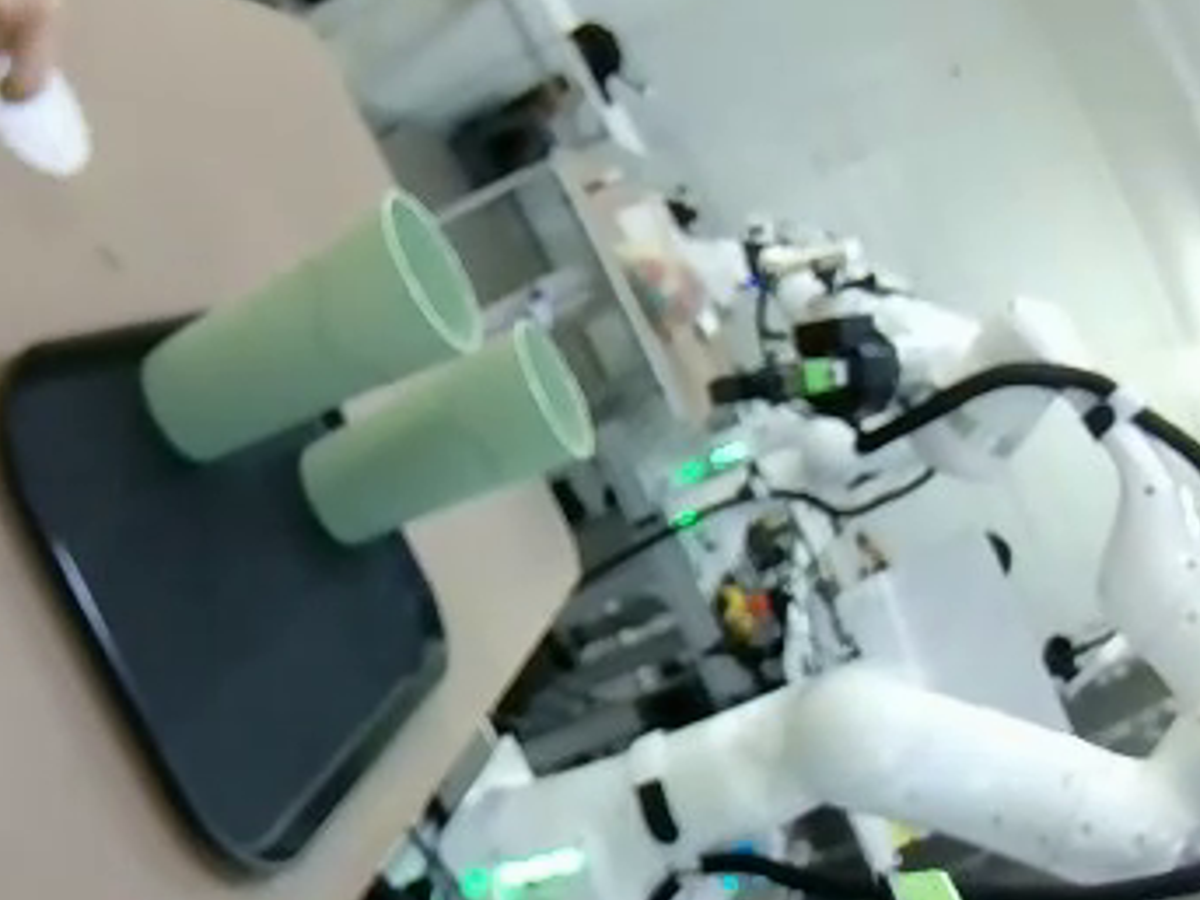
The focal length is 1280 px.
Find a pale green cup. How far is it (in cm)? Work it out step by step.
Pixel: (495, 421)
Endpoints: (313, 510), (576, 379)
Size in pixels = sqrt((576 - 313)^2 + (510 - 379)^2) = 294 px
Actual size ≈ 17.6 cm
Depth = focal length * actual size / size in pixels = 1280 * 17.6 / 294 = 76.6 cm
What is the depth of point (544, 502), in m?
1.189
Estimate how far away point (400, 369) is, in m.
0.613
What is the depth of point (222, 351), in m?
0.619
